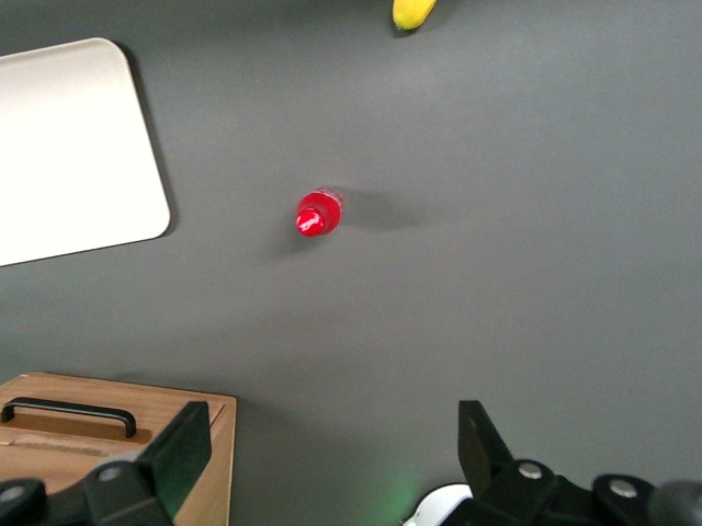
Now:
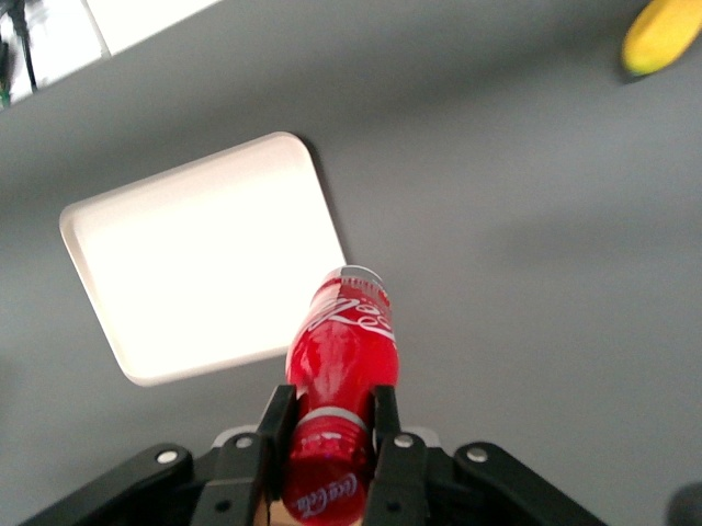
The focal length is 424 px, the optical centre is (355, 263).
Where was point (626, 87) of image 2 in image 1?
[397, 40]
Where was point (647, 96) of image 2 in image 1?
[410, 50]
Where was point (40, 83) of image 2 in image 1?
out of view
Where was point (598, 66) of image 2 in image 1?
[376, 18]
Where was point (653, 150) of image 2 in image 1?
[413, 94]
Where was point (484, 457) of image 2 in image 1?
on the gripper
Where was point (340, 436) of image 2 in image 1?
moved
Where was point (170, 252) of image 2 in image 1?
out of view
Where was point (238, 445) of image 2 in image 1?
on the gripper
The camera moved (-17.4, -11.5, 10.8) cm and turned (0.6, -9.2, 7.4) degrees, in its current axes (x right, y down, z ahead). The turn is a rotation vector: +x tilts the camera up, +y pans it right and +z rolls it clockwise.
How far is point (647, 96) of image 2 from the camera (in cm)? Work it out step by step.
Match in image 1: (410, 50)
Lens distortion: small
With the camera's turn undone = (410, 50) rotated by (-0.6, 9.2, -7.4) degrees = (452, 40)
Shift in x = 452 - 647 = -195 px
Pixels from centre = 452 - 355 = 97 px
Depth = (focal length · move right - pixels from centre · move ahead) / shift = (424 · (-17.4) - 97 · 10.8) / (-195) = (-7377.6 - 1047.6) / (-195) = -8425.2 / (-195) = 43.2 cm
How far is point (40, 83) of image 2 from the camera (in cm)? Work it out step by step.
Match in image 1: out of view, so can't triangulate
Estimated depth ≈ 52.1 cm
